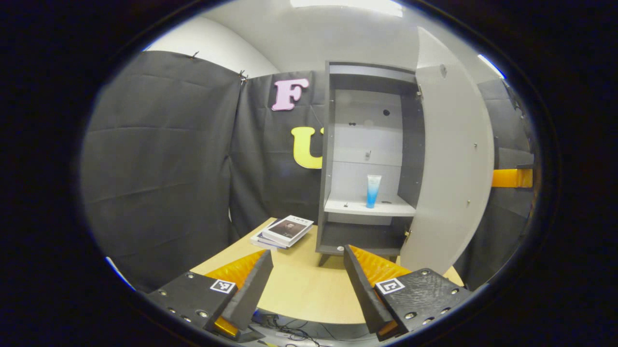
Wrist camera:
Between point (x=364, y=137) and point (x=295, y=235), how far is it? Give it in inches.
~27.0 in
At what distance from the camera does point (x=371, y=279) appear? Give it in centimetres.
8.1 cm.
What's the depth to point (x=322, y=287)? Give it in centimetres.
It's about 46.5 cm away.
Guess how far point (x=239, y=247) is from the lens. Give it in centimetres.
71.1 cm, roughly.
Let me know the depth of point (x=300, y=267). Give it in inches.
About 23.7 in.
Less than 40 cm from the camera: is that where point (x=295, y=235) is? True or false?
False.
